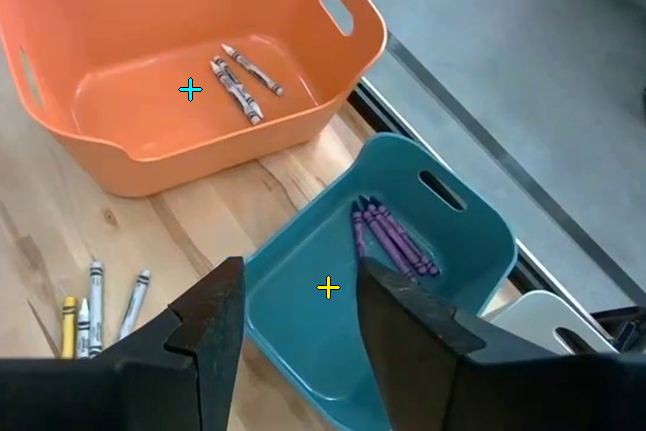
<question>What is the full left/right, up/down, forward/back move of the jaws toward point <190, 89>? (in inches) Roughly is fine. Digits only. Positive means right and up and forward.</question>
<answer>-4, +1, +13</answer>
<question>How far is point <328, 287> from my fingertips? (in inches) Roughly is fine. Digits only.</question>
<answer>9</answer>
